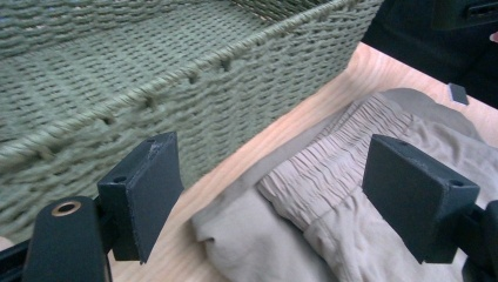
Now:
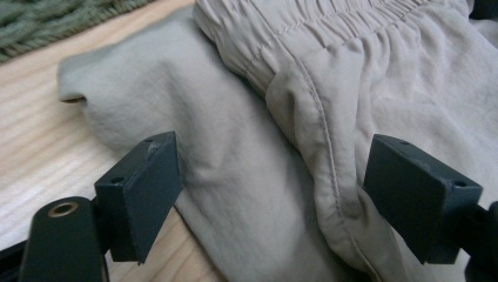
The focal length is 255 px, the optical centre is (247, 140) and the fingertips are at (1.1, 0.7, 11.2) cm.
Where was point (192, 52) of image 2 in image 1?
[260, 208]
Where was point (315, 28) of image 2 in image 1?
[325, 196]
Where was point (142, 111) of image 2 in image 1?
[239, 247]
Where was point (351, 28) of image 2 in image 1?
[345, 188]
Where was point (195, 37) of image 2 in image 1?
[260, 197]
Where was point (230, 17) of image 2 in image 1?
[281, 194]
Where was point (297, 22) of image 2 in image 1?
[316, 194]
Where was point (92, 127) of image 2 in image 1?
[211, 255]
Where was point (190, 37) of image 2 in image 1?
[258, 198]
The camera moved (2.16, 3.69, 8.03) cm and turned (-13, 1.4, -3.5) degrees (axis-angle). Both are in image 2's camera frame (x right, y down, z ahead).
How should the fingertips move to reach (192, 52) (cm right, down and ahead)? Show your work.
Same point in image 1: (260, 208)
Lens distortion: small
Without the rotation = (260, 208) rotated by (13, -1.4, 3.5) degrees = (251, 149)
Disparity in y = 149 - 52 = 97 px
Pixels from centre = 149 - 140 = 9 px
Depth = (focal length × move down - pixels from centre × move ahead) / disparity = (255 × 3.69 - 9 × 8.03) / 97 = (940.95 - 72.27) / 97 = 868.68 / 97 = 9.0 cm
Right of the camera = (x - centre x) × depth / focal length = (192 - 247) × 9.0 / 255 = -1.9 cm
Down from the camera = (y - centre y) × depth / focal length = (52 - 140) × 9.0 / 255 = -3.1 cm
From the fingertips = (right, down, depth) - fingertips = (-1.9, -3.1, 9.0) - (1.1, 0.7, 11.2) = (-3.0, -3.8, -2.2) cm
If I closed now, would that point be between the fingertips? no
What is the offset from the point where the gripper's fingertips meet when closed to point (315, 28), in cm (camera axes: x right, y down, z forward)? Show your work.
Same point in image 1: (325, 196)
Lens distortion: small
Without the rotation = (325, 196) rotated by (13, -1.4, 3.5) degrees = (315, 141)
Disparity in y = 141 - 28 = 113 px
Pixels from centre = 141 - 140 = 1 px
Depth = (focal length × move down - pixels from centre × move ahead) / disparity = (255 × 3.69 - 1 × 8.03) / 113 = (940.95 - 8.03) / 113 = 932.92 / 113 = 8.3 cm
Right of the camera = (x - centre x) × depth / focal length = (315 - 247) × 8.3 / 255 = 2.2 cm
Down from the camera = (y - centre y) × depth / focal length = (28 - 140) × 8.3 / 255 = -3.6 cm
From the fingertips = (right, down, depth) - fingertips = (2.2, -3.6, 8.3) - (1.1, 0.7, 11.2) = (1.1, -4.3, -2.9) cm
If I closed now, would that point be between the fingertips? no
